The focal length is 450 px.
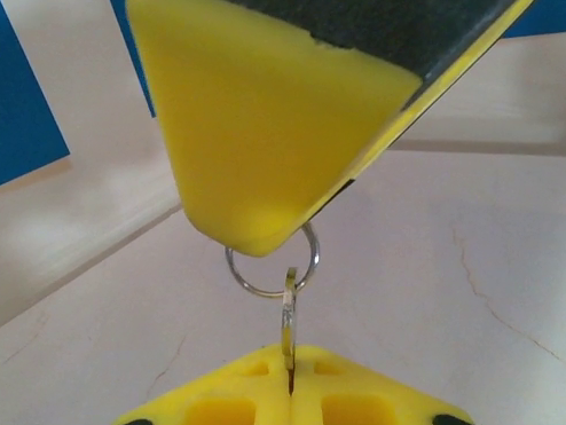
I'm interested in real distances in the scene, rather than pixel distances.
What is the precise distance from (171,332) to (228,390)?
1.136 ft

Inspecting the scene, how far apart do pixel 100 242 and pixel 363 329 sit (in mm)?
378

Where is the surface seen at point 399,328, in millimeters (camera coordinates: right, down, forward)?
(88, 87, 340)

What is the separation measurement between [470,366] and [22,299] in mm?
472

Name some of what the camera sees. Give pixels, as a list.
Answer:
- split ring [272, 268]

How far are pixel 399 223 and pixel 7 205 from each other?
0.424 meters

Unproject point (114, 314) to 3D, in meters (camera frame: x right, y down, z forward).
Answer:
(-0.166, 0.100, 0.445)

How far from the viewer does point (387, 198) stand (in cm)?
52.7

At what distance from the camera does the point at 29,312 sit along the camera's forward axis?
48.5cm

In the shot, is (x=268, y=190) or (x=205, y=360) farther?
(x=205, y=360)

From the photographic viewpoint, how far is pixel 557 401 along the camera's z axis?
259mm

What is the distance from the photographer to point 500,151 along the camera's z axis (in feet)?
2.045

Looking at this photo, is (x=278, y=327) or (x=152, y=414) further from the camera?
(x=278, y=327)

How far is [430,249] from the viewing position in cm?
42.0

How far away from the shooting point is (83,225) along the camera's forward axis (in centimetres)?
55.8

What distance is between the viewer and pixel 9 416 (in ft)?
1.162

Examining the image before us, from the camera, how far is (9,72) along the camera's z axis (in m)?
0.480

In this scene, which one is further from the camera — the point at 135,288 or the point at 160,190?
the point at 160,190
